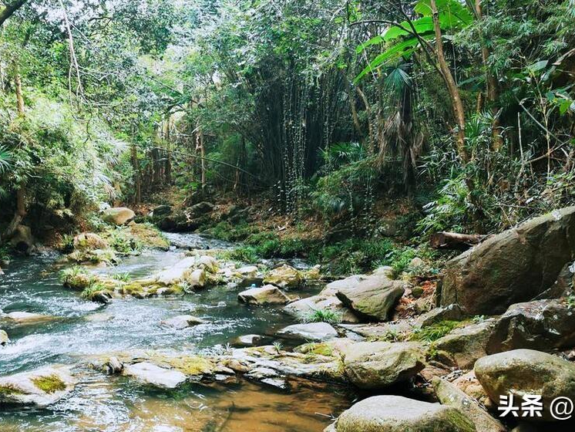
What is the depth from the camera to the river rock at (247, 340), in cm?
535.2
